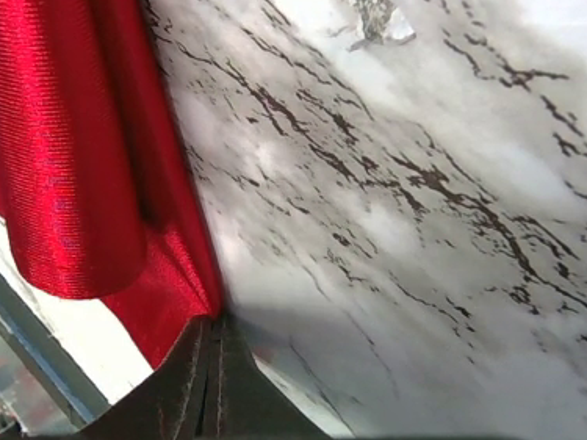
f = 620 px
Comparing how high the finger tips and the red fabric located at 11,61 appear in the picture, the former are lower.
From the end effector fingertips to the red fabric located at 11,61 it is 8cm.
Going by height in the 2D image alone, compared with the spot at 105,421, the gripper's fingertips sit higher.
